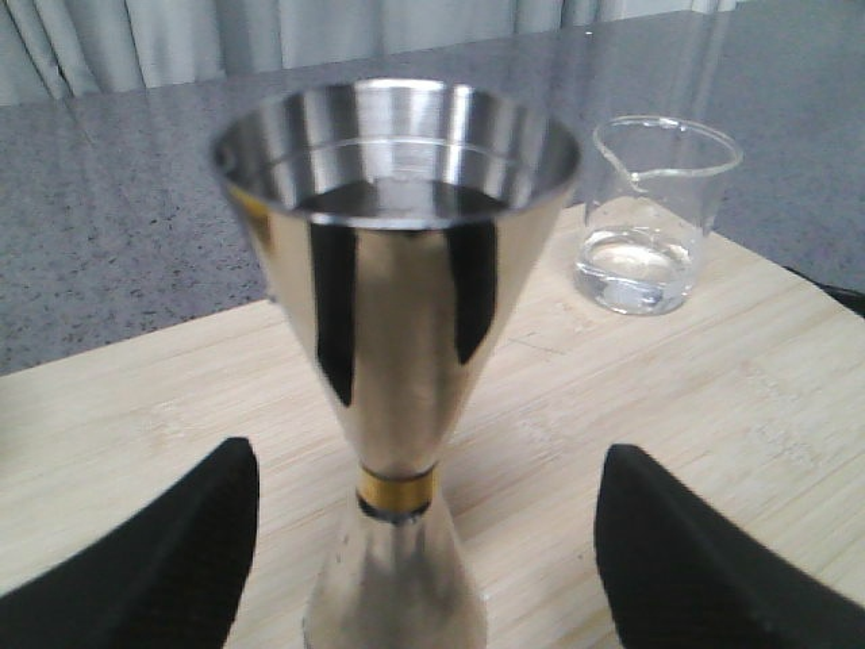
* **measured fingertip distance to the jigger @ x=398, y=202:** 5.0 cm
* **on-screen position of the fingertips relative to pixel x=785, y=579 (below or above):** above
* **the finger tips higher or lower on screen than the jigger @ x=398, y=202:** lower
